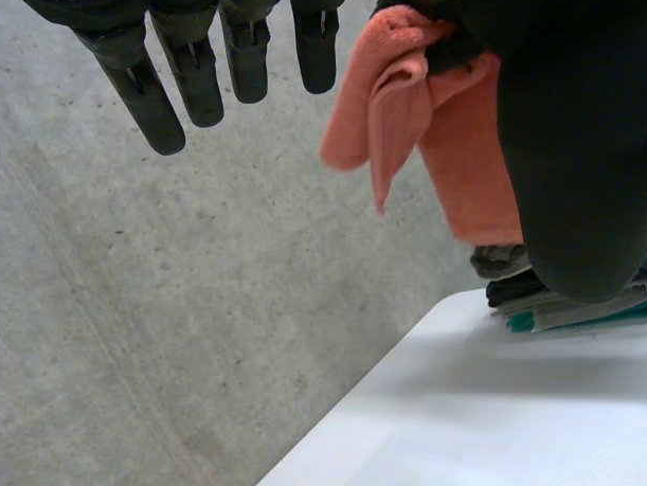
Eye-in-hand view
> Range to the spot at pixel (x=618, y=352)? No need to be exact.
around 0.48 metres
> Can you tell how far the spot at pixel (x=28, y=448) is from the camera? No need to be exact.
around 0.48 metres
> Which is further off, the spot at pixel (x=624, y=411) or the spot at pixel (x=413, y=240)?
the spot at pixel (x=413, y=240)
> Find the distance between the spot at pixel (x=15, y=218) and the camera. No need to be exact.
around 0.53 metres
> How much distance separates the camera from the spot at pixel (x=213, y=371)? No need to be exact.
around 0.63 metres
> How far from the camera would you say the spot at pixel (x=295, y=69) is? No need to be exact.
around 0.88 metres
> Q: distance between the spot at pixel (x=618, y=352) and the spot at pixel (x=413, y=240)? No need to be exact.
around 0.53 metres
